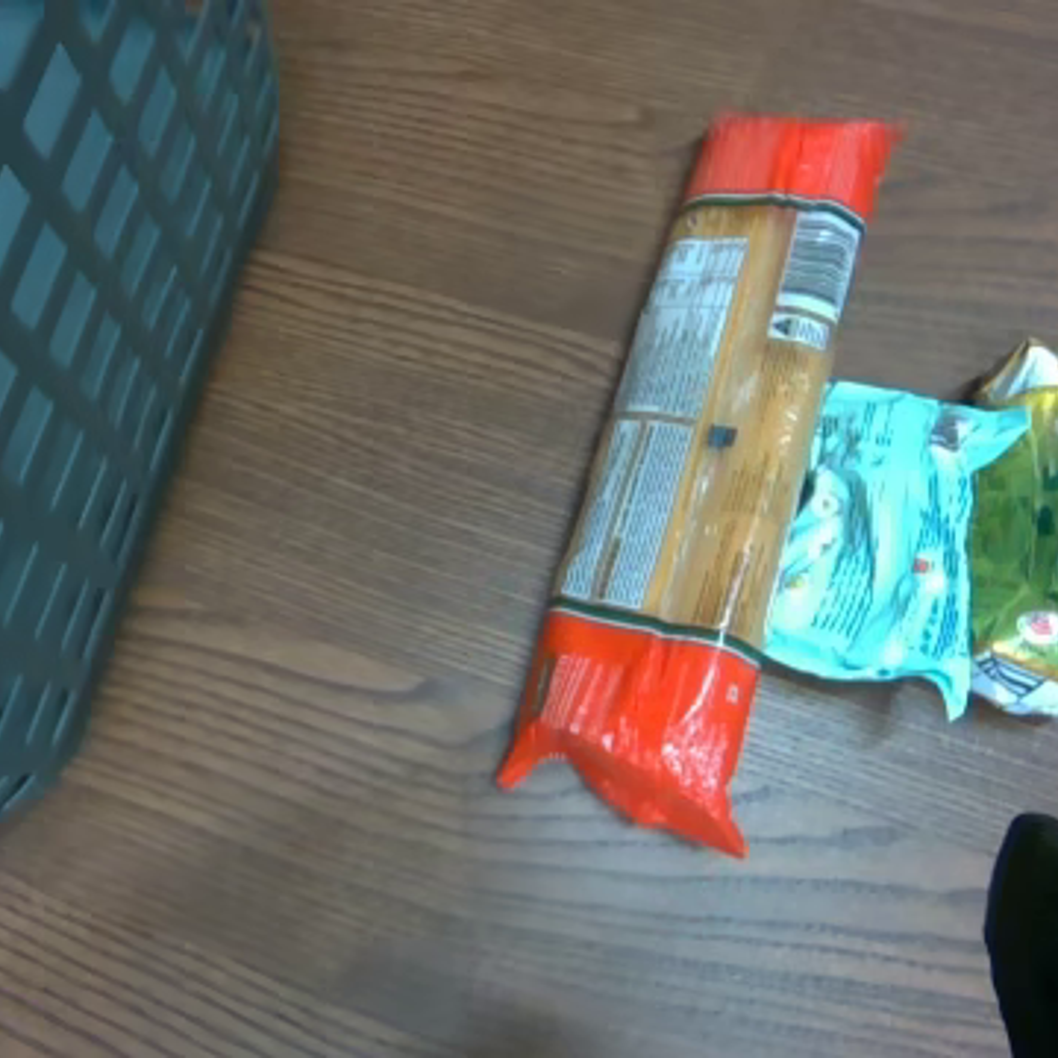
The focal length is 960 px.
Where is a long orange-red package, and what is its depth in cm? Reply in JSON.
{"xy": [648, 662], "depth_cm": 32.7}
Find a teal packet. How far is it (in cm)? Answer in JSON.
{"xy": [868, 606], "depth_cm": 33.8}
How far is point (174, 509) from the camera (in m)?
0.398
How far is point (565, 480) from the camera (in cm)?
39.3
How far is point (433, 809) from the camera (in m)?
0.357
